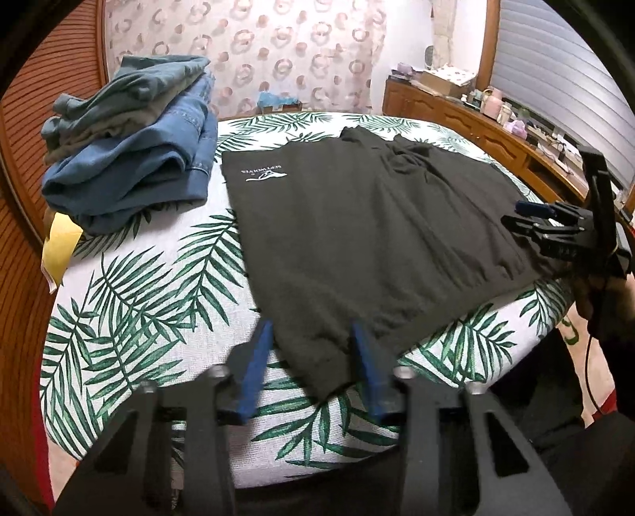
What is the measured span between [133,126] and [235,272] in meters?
0.14

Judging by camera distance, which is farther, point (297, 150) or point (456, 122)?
point (456, 122)

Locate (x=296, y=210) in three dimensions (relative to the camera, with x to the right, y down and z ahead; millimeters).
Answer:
(-12, -44, 188)

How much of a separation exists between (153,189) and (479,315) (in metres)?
0.26

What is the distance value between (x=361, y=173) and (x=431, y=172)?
0.10 meters

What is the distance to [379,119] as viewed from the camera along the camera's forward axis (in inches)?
15.32

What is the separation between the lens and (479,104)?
1.20 metres

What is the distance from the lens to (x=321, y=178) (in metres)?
0.22

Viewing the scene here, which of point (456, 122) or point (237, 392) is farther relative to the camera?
point (456, 122)

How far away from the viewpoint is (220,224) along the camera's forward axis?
17.8 cm

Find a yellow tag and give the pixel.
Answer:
(60, 246)

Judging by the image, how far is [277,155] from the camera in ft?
0.82

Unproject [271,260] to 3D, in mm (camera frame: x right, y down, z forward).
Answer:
(-25, -4, 154)

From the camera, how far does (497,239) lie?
184 mm

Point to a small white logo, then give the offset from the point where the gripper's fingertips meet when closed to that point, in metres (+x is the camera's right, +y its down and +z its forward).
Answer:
(264, 175), offset (-0.045, -0.123, 0.092)

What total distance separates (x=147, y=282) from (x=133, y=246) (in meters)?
0.04

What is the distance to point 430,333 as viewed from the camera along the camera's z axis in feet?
0.41

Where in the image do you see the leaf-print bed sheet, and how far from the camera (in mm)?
[139,318], 122 mm

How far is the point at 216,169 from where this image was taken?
9.27 inches

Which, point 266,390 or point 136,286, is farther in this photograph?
point 136,286
